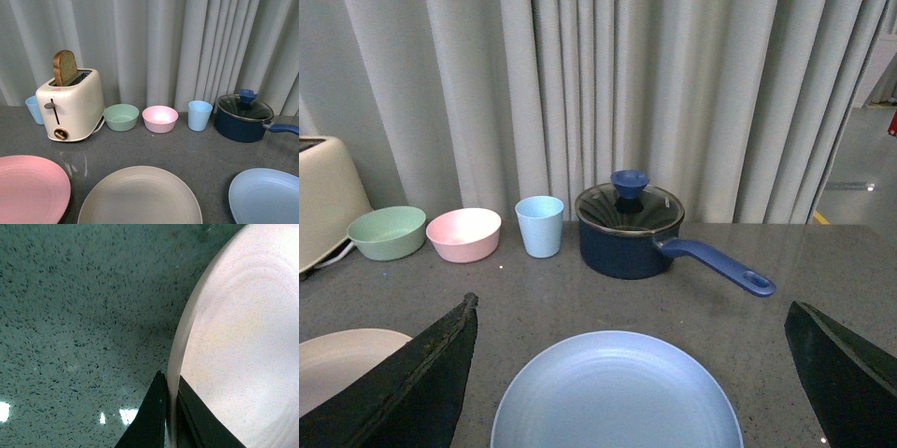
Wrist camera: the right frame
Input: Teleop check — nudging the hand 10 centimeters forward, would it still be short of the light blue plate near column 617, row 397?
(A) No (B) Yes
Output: B
